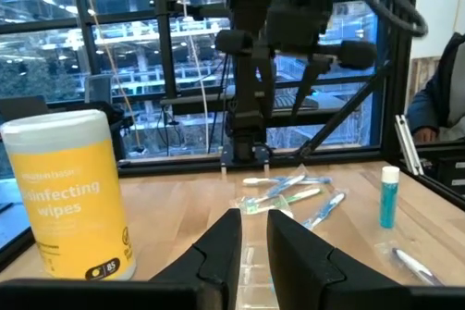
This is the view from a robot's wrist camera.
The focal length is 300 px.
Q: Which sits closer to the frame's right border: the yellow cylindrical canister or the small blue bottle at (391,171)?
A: the small blue bottle
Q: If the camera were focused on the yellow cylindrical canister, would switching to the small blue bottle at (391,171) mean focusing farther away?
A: yes
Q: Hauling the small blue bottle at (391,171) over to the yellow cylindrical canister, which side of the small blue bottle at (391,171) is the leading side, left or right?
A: left
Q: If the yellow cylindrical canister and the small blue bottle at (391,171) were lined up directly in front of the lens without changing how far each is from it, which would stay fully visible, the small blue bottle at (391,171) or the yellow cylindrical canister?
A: the yellow cylindrical canister
